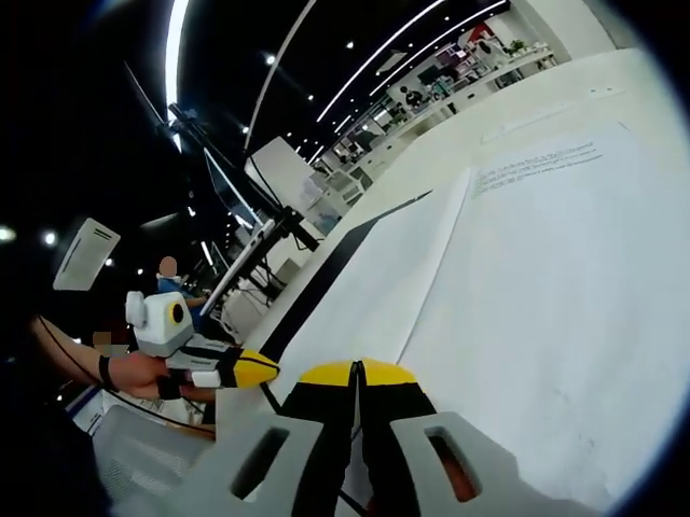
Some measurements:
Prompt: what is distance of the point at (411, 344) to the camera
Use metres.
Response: 0.121 metres or so.

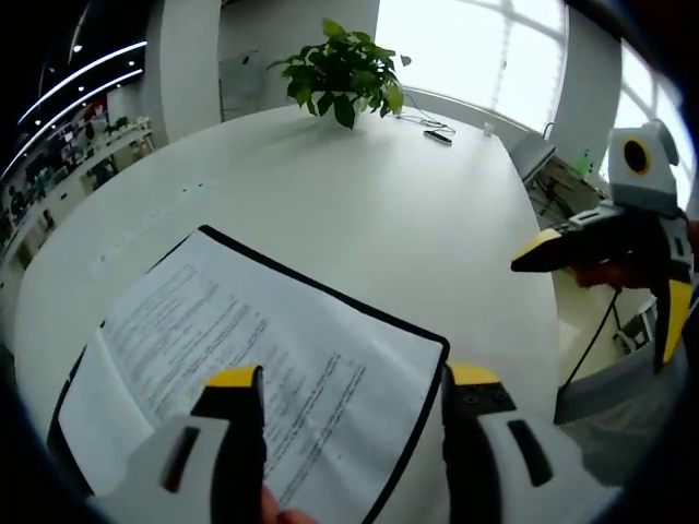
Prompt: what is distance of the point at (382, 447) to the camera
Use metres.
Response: 0.109 metres or so.

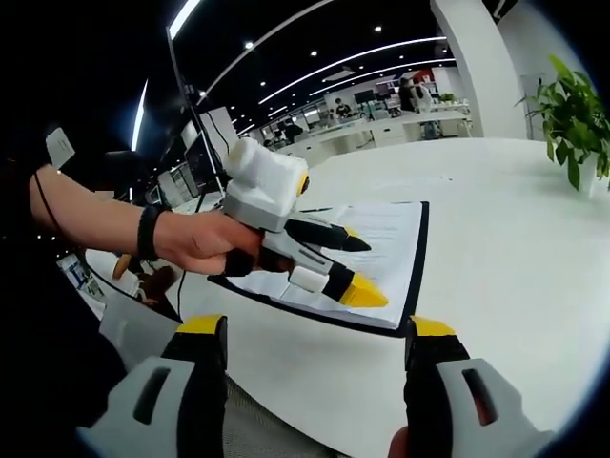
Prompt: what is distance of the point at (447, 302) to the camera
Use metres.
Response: 0.197 metres or so.

